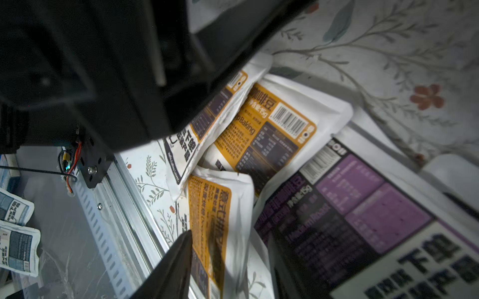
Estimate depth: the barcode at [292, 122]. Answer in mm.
103 millimeters
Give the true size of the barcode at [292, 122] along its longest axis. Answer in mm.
21 millimeters
